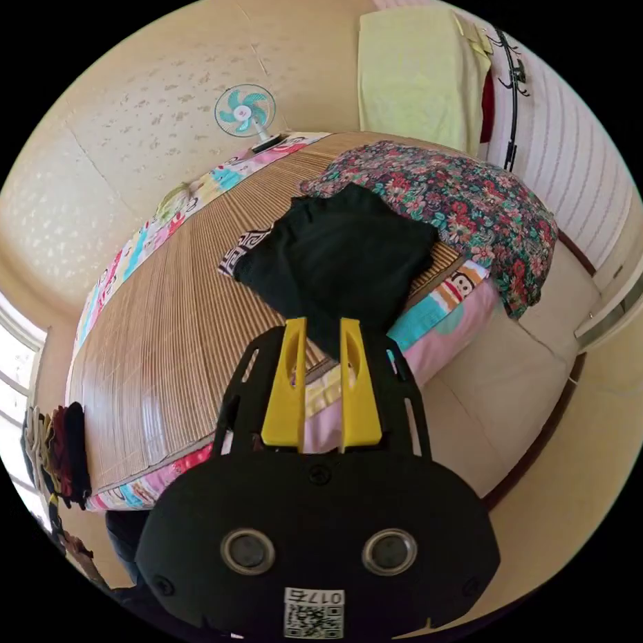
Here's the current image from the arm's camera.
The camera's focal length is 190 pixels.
Query: I want to know how far pixel 151,388 is from the camera. Measure in m. Tell me briefly.
Result: The camera is 0.359 metres from pixel 151,388.
Query: depth of pixel 236,329
Measure in m. Tell me briefly.
Result: Pixel 236,329 sits about 0.365 metres away.
Query: The bamboo mat near 174,319 and the floral cushion near 458,194: which one is nearer to the camera? Tell me briefly.
Result: Should be the floral cushion.
Query: Work out how far pixel 238,327 is from the camera's viewpoint. Measure in m. Tell me briefly.
Result: Estimated at 0.366 metres.
Query: How far apart, point to point, are the bamboo mat near 174,319 and the black long sleeve near 340,256, in m? Tell me briefly.
Result: Looks like 0.463 metres.
Query: Measured from the camera, is pixel 204,332 farther than pixel 163,321?
Result: no
